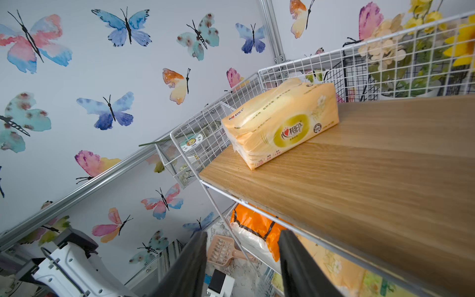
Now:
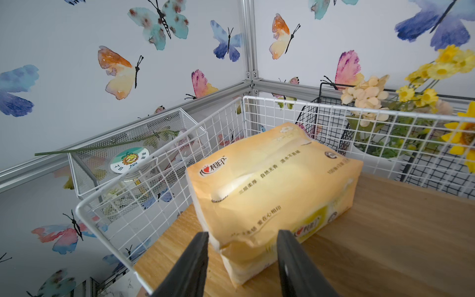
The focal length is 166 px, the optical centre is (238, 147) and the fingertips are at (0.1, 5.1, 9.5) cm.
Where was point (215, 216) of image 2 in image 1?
[235, 131]
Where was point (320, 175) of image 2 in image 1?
[298, 96]
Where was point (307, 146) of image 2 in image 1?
[296, 85]
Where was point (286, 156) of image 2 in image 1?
[280, 94]
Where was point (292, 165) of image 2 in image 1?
[282, 98]
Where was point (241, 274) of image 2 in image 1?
[250, 154]
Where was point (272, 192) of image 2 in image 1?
[268, 113]
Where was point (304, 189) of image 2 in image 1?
[286, 106]
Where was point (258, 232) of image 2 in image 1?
[257, 130]
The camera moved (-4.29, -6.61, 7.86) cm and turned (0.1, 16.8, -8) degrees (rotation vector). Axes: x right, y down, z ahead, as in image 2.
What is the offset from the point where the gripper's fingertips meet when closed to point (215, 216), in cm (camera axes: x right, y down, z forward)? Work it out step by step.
In image 1: (235, 131)
Lens distortion: small
Corrected for the turn = (235, 131) rotated by (-0.1, -16.8, 8) degrees = (187, 127)
Shift in y = 127 - 216 = -89 px
Pixels from centre = 127 - 147 = -20 px
Depth = (focal length * move down - pixels from centre * move ahead) / shift = (166 * (-6.61) - (-20) * 7.86) / (-89) = (-1097.26 - (-157.2)) / (-89) = -940.06 / (-89) = 10.6 cm
Right of the camera ≈ -1.5 cm
Down from the camera ≈ 4.1 cm
From the fingertips = (right, down, depth) - fingertips = (-1.5, 4.1, 10.6) - (0.1, 5.1, 9.5) = (-1.6, -1.0, 1.1) cm
Between the fingers? maybe
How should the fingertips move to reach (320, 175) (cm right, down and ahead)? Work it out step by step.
In image 1: (298, 96)
Lens distortion: small, but non-square pixels can throw off triangulation
Depth by eye ≈ 12.2 cm
Right of the camera ≈ 6.0 cm
Down from the camera ≈ 1.9 cm
From the fingertips = (right, down, depth) - fingertips = (6.0, 1.9, 12.2) - (0.1, 5.1, 9.5) = (5.9, -3.2, 2.7) cm
Between the fingers? no
